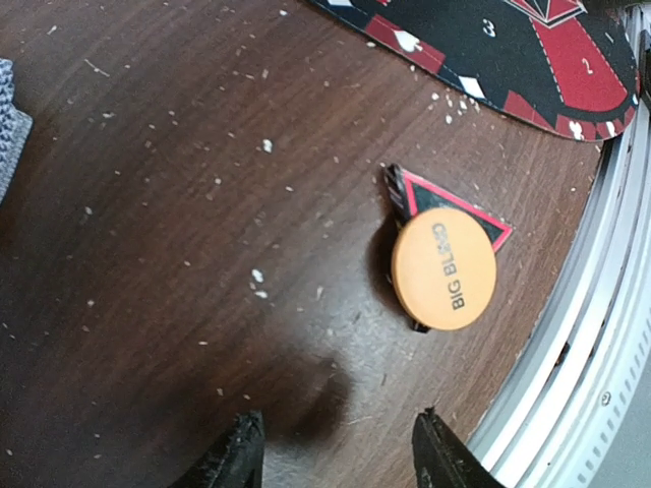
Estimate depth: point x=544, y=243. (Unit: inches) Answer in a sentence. It's roughly 6.4in from the lens.
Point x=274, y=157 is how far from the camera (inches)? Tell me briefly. 5.0in.
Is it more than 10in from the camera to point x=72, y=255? nope
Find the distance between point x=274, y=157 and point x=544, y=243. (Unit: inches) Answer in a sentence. I'd say 5.8in.
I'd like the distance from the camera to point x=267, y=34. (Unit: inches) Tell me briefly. Depth: 5.1in.
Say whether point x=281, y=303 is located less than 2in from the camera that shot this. nope
